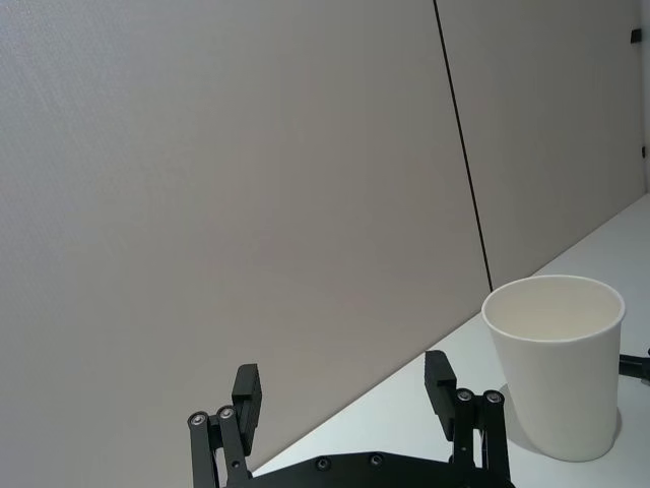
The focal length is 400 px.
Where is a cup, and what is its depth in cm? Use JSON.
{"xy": [558, 366], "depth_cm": 24.7}
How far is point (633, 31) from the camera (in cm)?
60.5
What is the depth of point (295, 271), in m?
0.366
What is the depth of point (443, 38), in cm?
42.4
